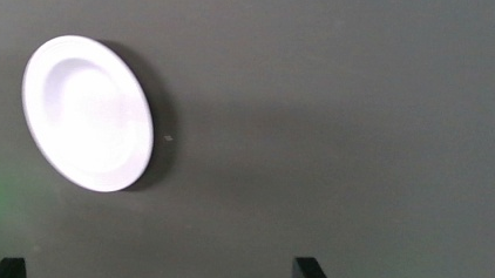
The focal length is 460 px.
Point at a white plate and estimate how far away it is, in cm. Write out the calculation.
Pixel: (87, 112)
Endpoints: (51, 40), (124, 187)
Size in pixels = sqrt((124 - 51)^2 + (187 - 40)^2) = 164 px
Actual size ≈ 21.7 cm
Depth = focal length * actual size / size in pixels = 460 * 21.7 / 164 = 60.9 cm
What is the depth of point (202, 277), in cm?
64.1
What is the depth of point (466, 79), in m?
0.406
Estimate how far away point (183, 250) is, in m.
0.642
